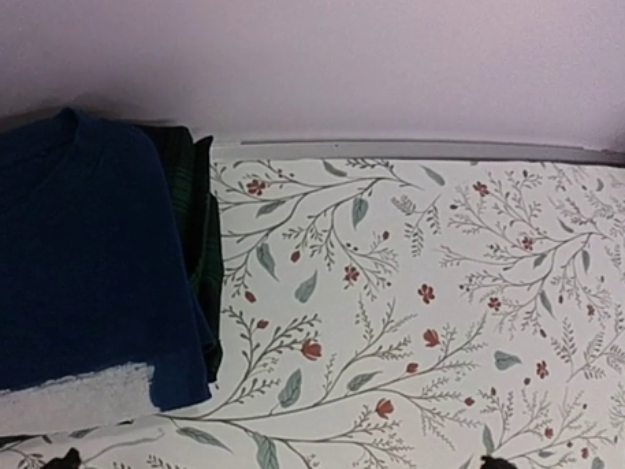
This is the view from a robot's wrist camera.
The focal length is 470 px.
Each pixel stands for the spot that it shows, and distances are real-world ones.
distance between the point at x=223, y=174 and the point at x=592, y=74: 0.401 m.
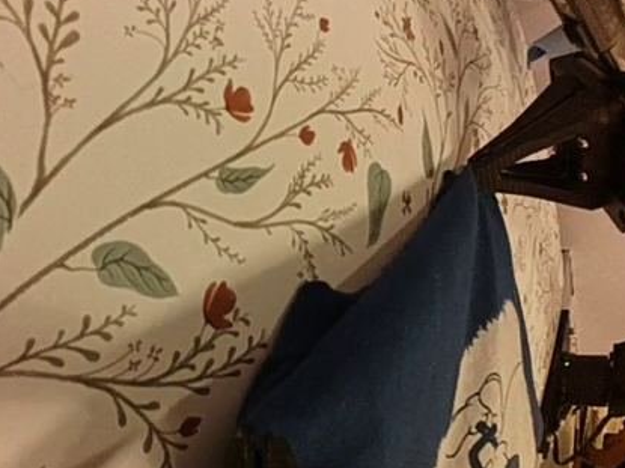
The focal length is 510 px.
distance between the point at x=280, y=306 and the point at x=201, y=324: 0.030 m.
